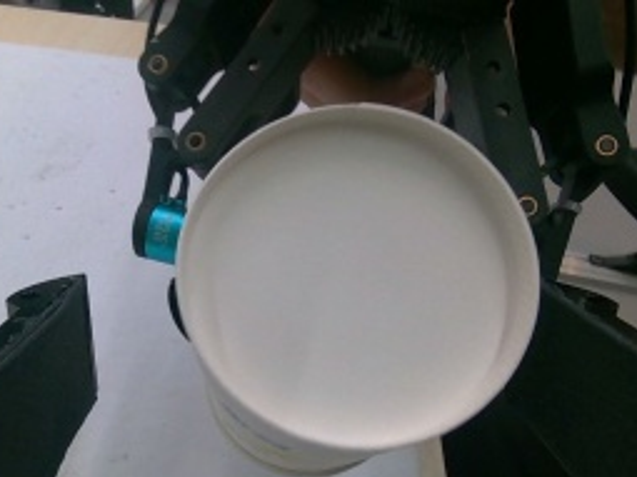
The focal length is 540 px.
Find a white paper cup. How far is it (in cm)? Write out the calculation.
Pixel: (355, 278)
Edges: (301, 112), (412, 444)
Apparent span = √((412 − 301)² + (444 − 112)²) = 350 px
Actual span ≈ 4.9 cm
Depth = focal length × actual span / apparent span = 540 × 4.9 / 350 = 7.6 cm
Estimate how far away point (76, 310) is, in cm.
10.2
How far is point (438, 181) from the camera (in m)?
0.08
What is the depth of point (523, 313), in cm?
7.4
